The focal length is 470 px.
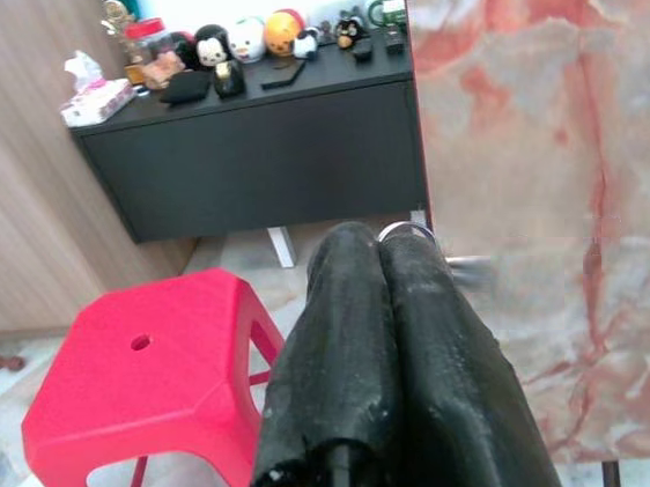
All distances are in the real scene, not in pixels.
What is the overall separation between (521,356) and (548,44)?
0.327 metres

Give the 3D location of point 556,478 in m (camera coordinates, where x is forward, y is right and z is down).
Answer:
(0.060, 0.030, 0.031)

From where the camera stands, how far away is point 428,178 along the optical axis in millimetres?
378

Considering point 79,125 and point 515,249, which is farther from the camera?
point 79,125

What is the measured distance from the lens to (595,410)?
551 millimetres

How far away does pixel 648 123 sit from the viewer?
0.342m

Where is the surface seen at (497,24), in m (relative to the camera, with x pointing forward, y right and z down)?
(0.307, 0.118, -0.150)

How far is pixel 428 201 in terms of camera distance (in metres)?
0.393

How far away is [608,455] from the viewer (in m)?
0.608

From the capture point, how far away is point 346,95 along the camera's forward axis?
897 millimetres

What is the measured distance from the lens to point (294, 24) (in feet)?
3.649

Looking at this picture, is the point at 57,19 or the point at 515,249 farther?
the point at 57,19

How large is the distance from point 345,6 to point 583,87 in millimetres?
957

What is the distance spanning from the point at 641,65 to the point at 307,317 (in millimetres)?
367

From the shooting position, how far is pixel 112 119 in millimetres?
1028

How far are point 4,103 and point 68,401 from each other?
63.4 centimetres

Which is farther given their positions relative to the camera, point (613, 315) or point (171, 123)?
point (171, 123)
